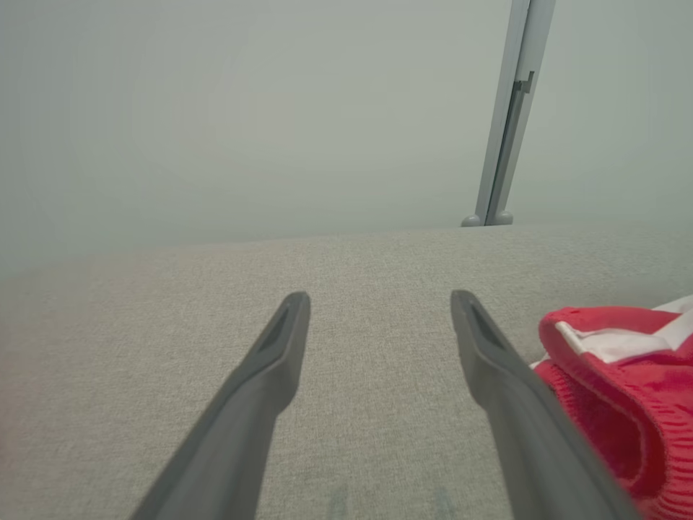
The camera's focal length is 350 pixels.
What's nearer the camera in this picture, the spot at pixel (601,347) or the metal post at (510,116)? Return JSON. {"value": "spot at pixel (601,347)"}
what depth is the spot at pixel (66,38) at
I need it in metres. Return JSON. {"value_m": 0.508}
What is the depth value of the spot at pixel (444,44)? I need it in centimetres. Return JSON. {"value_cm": 55.0}
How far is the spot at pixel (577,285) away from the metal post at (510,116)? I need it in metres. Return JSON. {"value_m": 0.455}
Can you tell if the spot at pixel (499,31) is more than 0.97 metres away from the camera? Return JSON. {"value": false}
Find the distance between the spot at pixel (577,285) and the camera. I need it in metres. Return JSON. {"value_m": 0.289}
